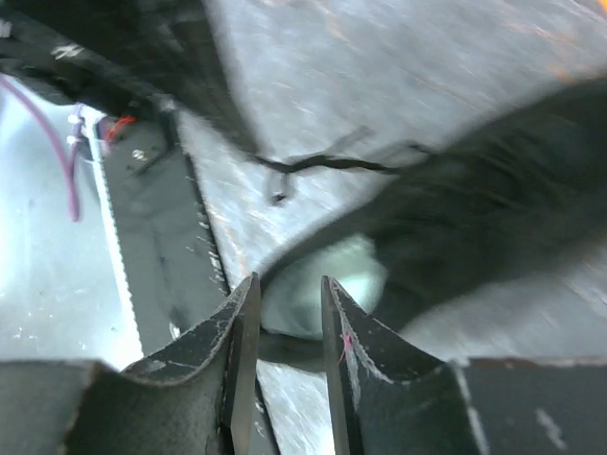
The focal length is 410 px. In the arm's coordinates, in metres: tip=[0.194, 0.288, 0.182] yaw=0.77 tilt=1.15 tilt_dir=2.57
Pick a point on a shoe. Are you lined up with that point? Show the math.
Shoe: pixel (533, 182)
Going straight down, the gripper lands at: (398, 304)
Error right in the image ~ 0.088 m
Error up in the image ~ 0.050 m
Image right, in the arm's axes = (cos(yaw), sin(yaw)) = (cos(0.77), sin(0.77)) = (0.718, 0.696)
Image up, in the arm's axes = (-sin(yaw), cos(yaw)) = (-0.696, 0.718)
Move = error right * image right + error up * image up = 0.088 * (0.718, 0.696) + 0.050 * (-0.696, 0.718) = (0.028, 0.097) m
Target = tip + move = (0.194, 0.288) + (0.028, 0.097) = (0.222, 0.385) m
Distance to move = sqrt(0.028**2 + 0.097**2) = 0.101 m
Lined up (within 0.02 m)? 0.101 >= 0.02, so no
